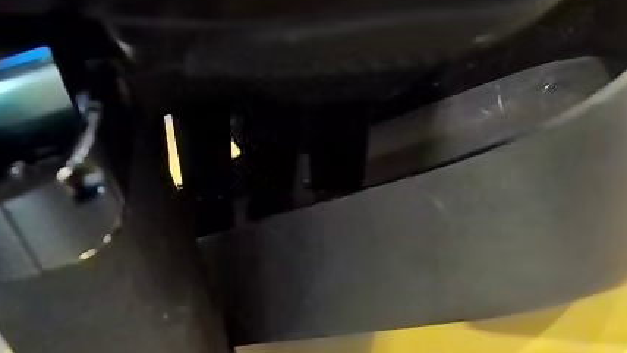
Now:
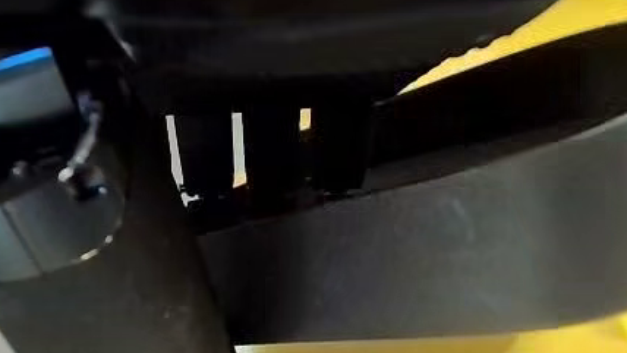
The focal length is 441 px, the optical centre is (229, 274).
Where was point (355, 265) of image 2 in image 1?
moved
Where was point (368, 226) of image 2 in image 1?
moved
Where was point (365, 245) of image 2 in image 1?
moved
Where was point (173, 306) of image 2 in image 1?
on the gripper
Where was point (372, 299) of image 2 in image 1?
moved
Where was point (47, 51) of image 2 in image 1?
on the gripper
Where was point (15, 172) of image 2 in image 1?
on the gripper
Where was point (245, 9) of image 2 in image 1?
on the gripper
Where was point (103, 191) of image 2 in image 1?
on the gripper
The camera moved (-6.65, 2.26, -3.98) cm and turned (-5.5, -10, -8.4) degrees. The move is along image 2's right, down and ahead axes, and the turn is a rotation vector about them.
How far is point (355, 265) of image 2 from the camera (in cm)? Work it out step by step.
In image 1: it moved, so can't triangulate
Estimated depth ≈ 8.2 cm
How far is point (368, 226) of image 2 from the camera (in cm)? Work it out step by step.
In image 1: it moved, so can't triangulate
Estimated depth ≈ 7.8 cm
